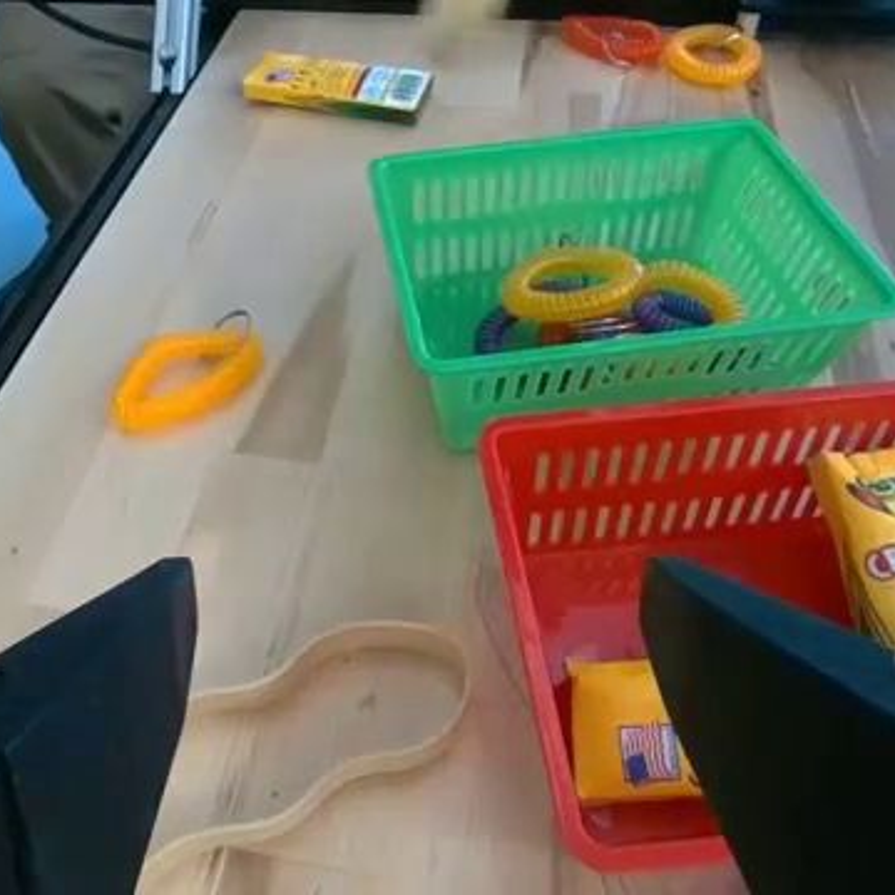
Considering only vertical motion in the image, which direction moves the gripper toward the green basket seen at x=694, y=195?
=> Up.
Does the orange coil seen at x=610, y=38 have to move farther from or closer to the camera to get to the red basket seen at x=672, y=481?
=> Closer.
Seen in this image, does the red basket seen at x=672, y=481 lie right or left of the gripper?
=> Right.
